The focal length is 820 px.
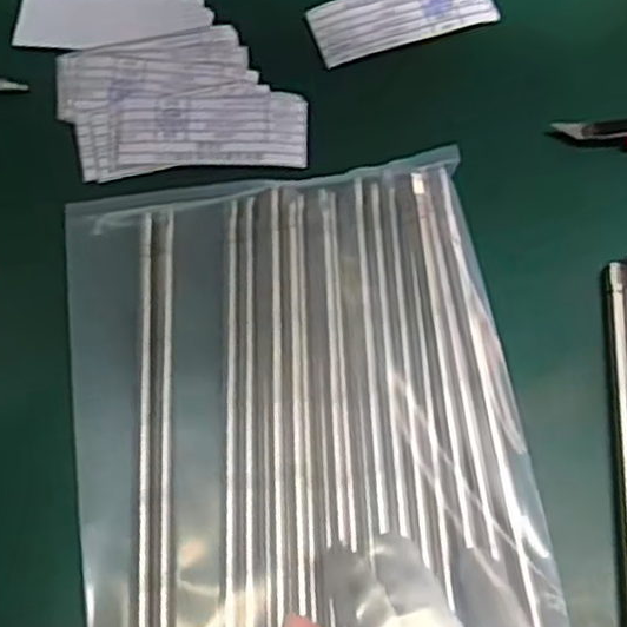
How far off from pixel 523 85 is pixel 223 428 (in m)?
0.248

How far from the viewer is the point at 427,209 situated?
397 mm

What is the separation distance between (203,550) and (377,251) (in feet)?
0.527

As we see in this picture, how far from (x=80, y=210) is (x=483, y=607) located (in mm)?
271

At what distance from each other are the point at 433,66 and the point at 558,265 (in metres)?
0.128

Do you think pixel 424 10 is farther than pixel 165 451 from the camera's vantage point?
Yes

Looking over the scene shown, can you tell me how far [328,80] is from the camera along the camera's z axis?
0.457 metres

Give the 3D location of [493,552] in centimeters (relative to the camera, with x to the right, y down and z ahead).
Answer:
(7.2, 9.6, 32.3)

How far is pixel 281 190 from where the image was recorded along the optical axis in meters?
0.410

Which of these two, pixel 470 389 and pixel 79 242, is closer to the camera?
pixel 470 389

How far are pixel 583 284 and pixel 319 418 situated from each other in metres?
0.147

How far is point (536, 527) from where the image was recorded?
0.331 m

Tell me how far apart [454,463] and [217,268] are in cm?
14.6

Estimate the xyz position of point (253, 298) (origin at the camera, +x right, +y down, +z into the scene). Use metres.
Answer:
(-0.028, -0.006, 0.388)

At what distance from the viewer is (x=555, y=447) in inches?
14.21

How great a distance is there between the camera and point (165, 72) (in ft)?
1.487

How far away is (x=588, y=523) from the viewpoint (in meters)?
0.346

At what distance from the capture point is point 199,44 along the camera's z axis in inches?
18.25

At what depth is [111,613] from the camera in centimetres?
31.8

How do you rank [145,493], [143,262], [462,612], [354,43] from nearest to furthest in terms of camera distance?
1. [462,612]
2. [145,493]
3. [143,262]
4. [354,43]

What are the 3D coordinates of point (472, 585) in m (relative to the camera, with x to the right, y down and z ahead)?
(0.062, 0.106, 0.312)

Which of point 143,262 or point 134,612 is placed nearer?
point 134,612

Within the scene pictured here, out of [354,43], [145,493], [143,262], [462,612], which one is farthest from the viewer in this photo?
[354,43]
